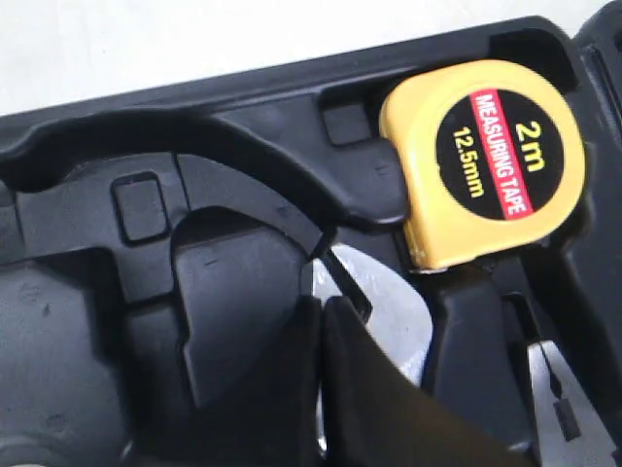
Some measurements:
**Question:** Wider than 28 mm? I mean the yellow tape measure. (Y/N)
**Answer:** Y

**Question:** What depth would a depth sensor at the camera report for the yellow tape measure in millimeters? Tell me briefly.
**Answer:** Around 128 mm.

